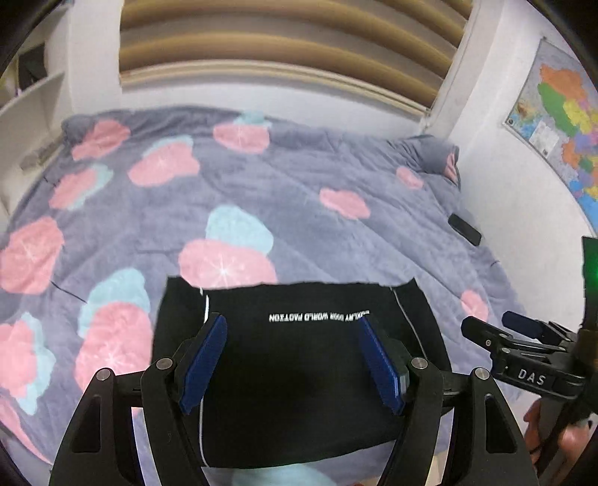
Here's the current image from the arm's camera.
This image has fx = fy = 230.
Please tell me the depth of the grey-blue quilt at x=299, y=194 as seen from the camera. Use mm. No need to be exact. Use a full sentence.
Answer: The camera is separated from the grey-blue quilt at x=299, y=194 by 644 millimeters.
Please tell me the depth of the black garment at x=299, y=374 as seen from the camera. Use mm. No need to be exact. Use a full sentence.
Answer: The camera is separated from the black garment at x=299, y=374 by 298 millimeters.
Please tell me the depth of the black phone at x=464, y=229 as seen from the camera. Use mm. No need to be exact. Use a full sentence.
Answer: The camera is separated from the black phone at x=464, y=229 by 721 millimeters.
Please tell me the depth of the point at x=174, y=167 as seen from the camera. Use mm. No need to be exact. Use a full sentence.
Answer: The camera is separated from the point at x=174, y=167 by 593 millimeters.
